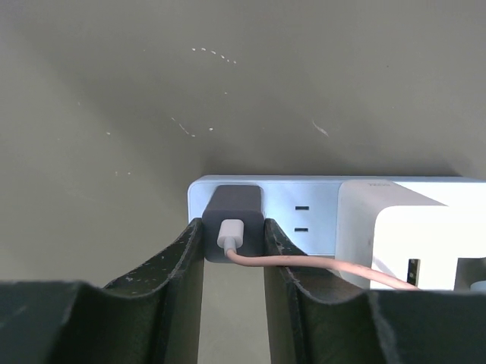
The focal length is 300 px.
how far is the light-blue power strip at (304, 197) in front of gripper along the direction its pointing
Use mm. ~23 millimeters
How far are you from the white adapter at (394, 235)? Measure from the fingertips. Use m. ~0.071 meters
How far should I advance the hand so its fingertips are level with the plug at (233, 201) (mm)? ~5 millimeters
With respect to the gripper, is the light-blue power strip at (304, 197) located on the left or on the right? Right
